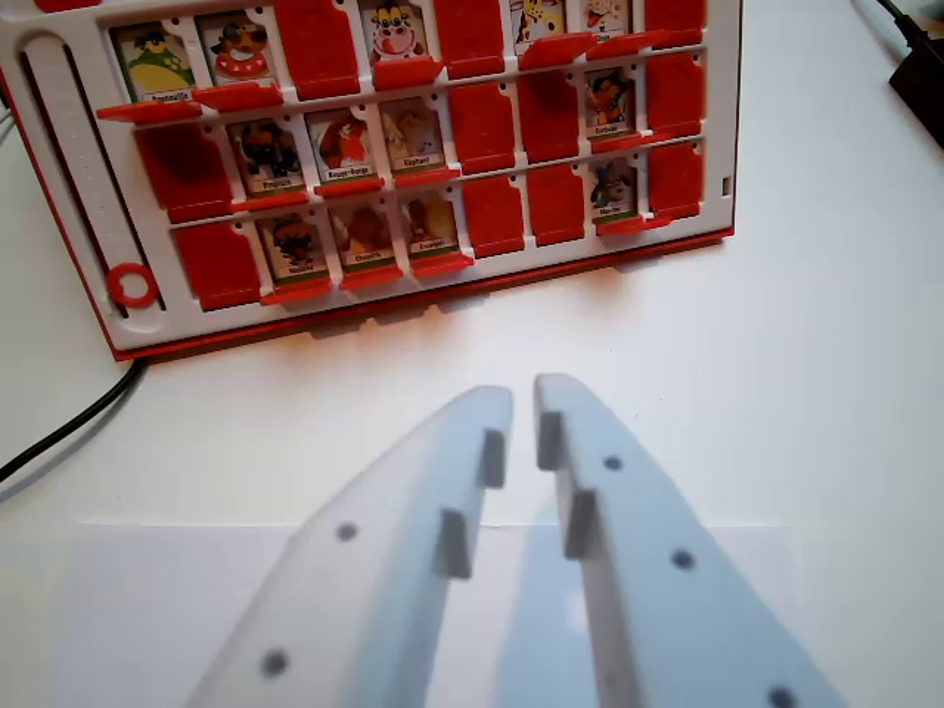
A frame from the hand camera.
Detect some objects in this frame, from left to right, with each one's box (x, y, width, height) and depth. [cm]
1. black cable: [0, 358, 148, 126], 23.3 cm
2. white paper sheet: [52, 525, 750, 183], 19.3 cm
3. small picture card: [111, 22, 84, 80], 20.1 cm
4. small picture card: [195, 10, 79, 76], 20.5 cm
5. small picture card: [227, 118, 77, 78], 22.0 cm
6. small picture card: [257, 214, 70, 71], 23.4 cm
7. small picture card: [305, 108, 71, 75], 22.4 cm
8. small picture card: [330, 205, 65, 66], 23.8 cm
9. small picture card: [360, 0, 68, 65], 21.4 cm
10. small picture card: [381, 97, 64, 77], 23.0 cm
11. small picture card: [401, 192, 58, 66], 24.1 cm
12. small picture card: [586, 66, 50, 74], 24.0 cm
13. small picture card: [590, 158, 47, 66], 26.0 cm

